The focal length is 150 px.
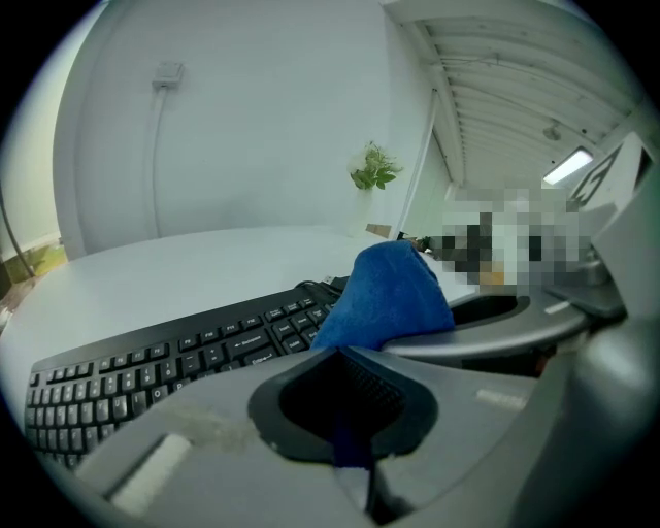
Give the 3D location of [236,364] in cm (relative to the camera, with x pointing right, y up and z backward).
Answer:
(-7.2, -7.2, -9.2)

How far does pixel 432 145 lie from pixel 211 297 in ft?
10.138

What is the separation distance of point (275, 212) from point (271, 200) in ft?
0.188

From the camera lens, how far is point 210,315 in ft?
0.404

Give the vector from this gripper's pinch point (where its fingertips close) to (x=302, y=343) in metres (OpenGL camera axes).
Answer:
(-0.035, -0.012, -0.013)

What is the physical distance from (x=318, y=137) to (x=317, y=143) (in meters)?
0.030

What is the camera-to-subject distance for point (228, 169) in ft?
1.399

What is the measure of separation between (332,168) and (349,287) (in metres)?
0.804

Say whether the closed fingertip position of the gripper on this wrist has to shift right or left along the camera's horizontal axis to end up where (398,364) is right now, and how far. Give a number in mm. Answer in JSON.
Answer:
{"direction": "right", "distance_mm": 26}

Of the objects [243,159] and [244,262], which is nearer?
[244,262]

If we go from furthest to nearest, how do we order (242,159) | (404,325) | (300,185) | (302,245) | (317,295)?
(300,185)
(242,159)
(302,245)
(317,295)
(404,325)

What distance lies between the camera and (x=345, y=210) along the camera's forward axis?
93.0 centimetres

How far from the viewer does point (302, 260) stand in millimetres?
317

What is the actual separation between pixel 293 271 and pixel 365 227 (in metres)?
0.376

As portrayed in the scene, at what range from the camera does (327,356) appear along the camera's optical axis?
0.089m

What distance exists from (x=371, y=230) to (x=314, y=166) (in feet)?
2.503

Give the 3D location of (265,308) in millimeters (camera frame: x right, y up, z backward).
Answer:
(-70, -43, -148)

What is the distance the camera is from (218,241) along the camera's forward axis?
322 millimetres

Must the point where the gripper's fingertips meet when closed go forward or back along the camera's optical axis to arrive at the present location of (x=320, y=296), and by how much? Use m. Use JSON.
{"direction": "forward", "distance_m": 0.071}

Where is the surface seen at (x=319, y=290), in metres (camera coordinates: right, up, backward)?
(-0.019, -0.029, -0.188)

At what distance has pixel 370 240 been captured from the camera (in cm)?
56.9

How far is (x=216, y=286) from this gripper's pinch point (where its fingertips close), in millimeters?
198

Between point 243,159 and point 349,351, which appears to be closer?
point 349,351

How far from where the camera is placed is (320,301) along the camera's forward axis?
0.575ft

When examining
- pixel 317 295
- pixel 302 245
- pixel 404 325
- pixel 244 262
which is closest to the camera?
pixel 404 325

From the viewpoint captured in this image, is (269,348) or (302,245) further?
(302,245)

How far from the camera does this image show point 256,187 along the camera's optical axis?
52.4 cm
